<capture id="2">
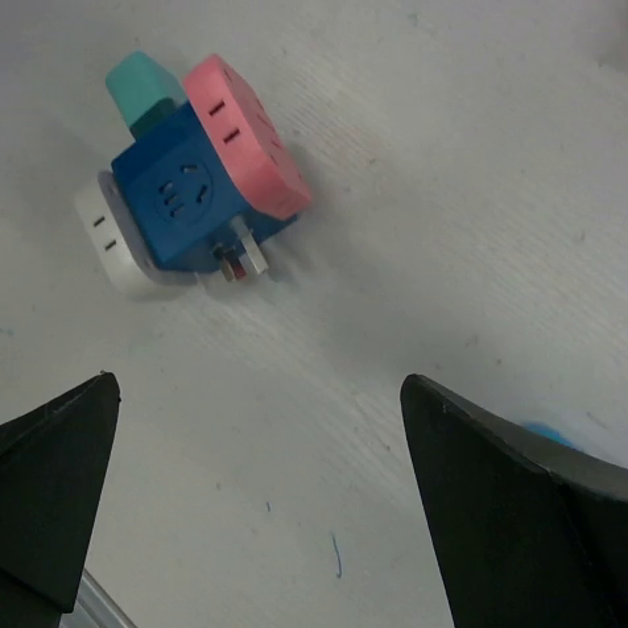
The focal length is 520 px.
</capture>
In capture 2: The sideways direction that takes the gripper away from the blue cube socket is right.
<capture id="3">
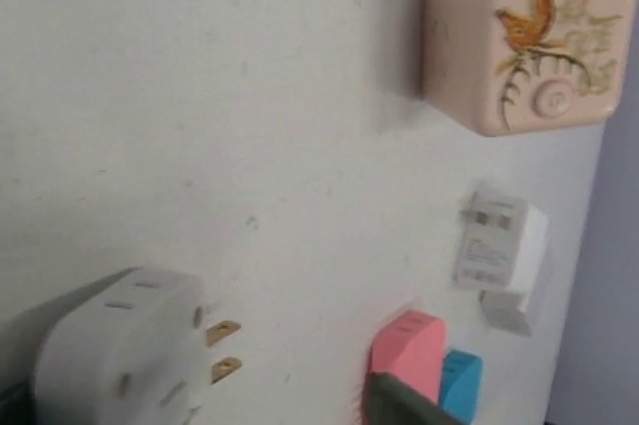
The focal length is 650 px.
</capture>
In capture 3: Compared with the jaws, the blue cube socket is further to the right in the image.
